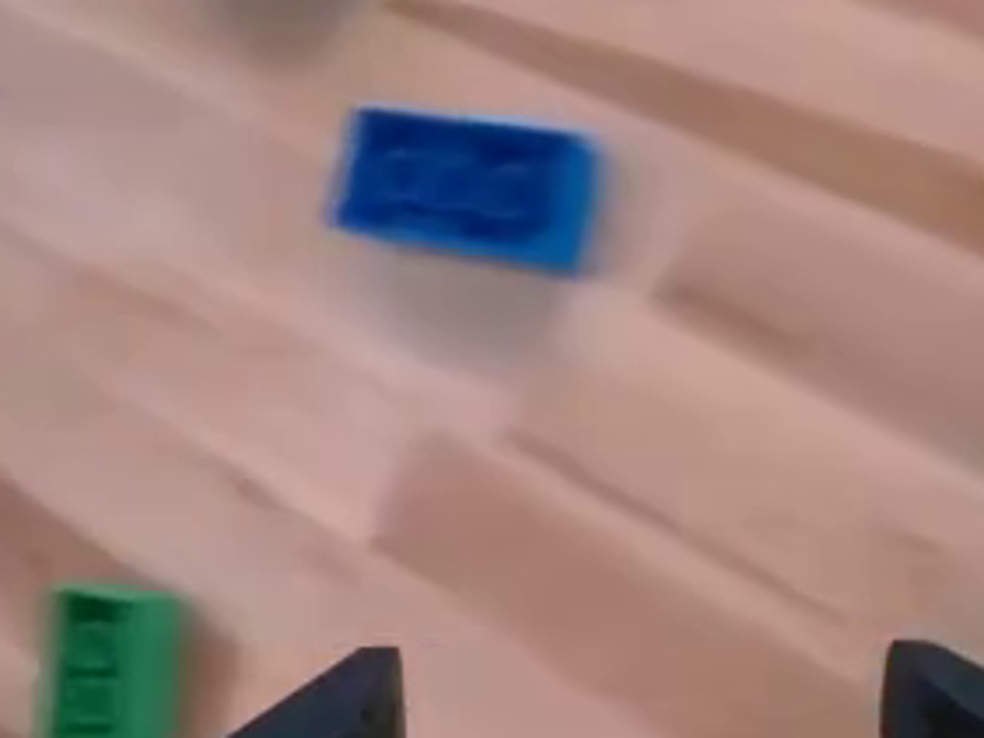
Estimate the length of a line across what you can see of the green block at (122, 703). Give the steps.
Actual size ≈ 3.7 cm
Endpoints: (47, 696), (176, 708)
Size in pixels = √((176 − 47)² + (708 − 696)²) = 130 px
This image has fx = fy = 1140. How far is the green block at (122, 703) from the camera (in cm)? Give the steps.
Depth = focal length × actual size ÷ size in pixels = 1140 × 3.7 ÷ 130 = 32.4 cm
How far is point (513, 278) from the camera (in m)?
0.299
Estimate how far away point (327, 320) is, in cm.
31.9
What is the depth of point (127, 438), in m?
0.345
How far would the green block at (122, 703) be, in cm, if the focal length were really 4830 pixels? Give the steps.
Depth = focal length × actual size ÷ size in pixels = 4830 × 3.7 ÷ 130 = 137.5 cm
